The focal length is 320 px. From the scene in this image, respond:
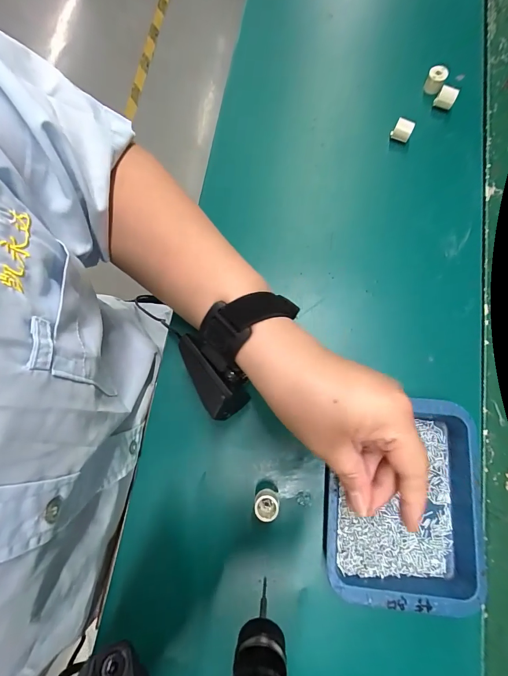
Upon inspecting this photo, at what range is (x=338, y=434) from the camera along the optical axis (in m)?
0.196

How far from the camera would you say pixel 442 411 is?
27.8 cm

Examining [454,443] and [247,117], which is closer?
[454,443]

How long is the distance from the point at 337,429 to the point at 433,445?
0.151 metres

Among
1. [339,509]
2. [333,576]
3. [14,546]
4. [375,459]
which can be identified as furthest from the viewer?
[339,509]

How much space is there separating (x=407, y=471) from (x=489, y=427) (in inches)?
6.28

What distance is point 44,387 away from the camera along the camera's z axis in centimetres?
15.8

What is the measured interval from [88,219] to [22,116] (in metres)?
0.063

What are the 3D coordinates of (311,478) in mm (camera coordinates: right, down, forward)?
(52, 127, 293)

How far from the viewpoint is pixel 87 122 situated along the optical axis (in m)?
0.218

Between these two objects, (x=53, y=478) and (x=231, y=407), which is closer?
(x=53, y=478)

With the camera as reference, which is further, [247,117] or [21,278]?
[247,117]

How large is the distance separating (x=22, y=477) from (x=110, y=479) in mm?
106

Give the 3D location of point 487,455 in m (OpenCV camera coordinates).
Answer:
(0.207, 0.104, 0.288)

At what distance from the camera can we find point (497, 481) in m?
0.282

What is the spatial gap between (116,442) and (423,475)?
21.9cm

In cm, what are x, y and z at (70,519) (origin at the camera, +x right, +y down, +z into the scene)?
(-10.8, 10.7, 19.1)

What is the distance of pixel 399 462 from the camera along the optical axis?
0.190 m

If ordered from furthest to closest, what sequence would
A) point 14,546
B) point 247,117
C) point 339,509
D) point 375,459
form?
1. point 247,117
2. point 339,509
3. point 375,459
4. point 14,546

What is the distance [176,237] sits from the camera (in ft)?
0.807

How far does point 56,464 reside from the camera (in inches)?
6.51

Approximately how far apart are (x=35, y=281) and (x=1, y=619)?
0.519 feet

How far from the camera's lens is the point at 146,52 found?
1211 mm
